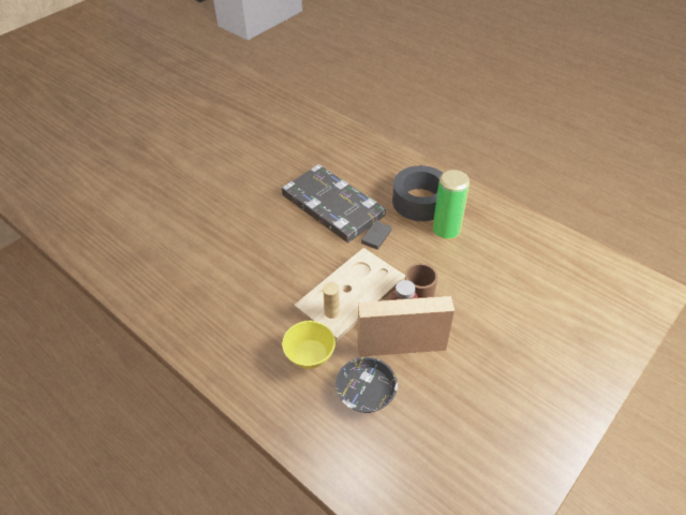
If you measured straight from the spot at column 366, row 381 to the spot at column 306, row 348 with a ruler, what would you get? About 4.5 inches
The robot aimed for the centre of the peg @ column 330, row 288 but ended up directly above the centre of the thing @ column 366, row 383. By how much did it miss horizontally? About 6.0 inches
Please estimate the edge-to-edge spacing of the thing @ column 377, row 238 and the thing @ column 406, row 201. About 1.8 inches
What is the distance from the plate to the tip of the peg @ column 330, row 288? About 2.6 inches
